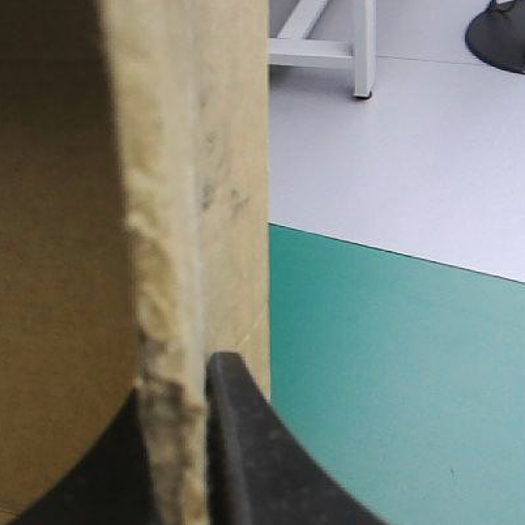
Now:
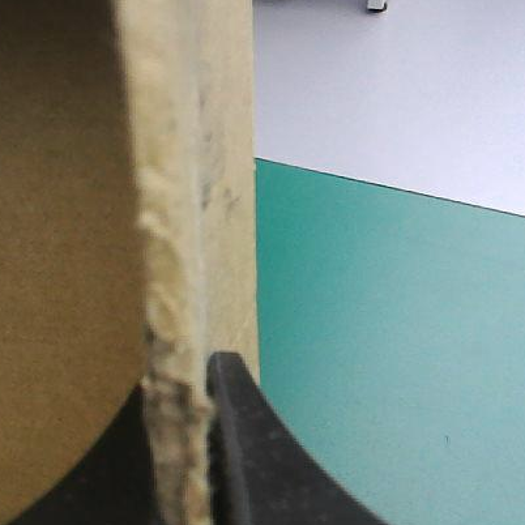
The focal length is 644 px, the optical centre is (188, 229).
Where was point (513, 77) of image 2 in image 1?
[491, 162]
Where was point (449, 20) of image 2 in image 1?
[430, 108]
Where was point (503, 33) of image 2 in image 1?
[480, 121]
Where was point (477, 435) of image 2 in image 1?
[476, 468]
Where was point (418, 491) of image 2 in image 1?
[426, 518]
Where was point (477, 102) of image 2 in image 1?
[458, 183]
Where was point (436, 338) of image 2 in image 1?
[437, 384]
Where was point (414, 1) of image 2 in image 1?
[397, 91]
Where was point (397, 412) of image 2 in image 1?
[405, 448]
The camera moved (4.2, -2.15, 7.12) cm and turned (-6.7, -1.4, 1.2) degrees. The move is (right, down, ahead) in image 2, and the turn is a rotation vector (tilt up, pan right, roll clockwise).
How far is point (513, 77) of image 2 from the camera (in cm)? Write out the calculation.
In image 1: (491, 162)
Lens distortion: small
With the camera's turn undone = (491, 162) rotated by (6.7, 1.4, -1.2) degrees = (514, 77)
Shift in x = 514 - 513 = 1 px, too small to triangulate
Estimated depth: about 175.5 cm
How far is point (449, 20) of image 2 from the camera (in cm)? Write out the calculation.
In image 1: (430, 108)
Lens distortion: small
With the camera's turn undone = (430, 108) rotated by (6.7, 1.4, -1.2) degrees = (452, 21)
Shift in x = 452 - 449 = 3 px, too small to triangulate
Estimated depth: about 197.1 cm
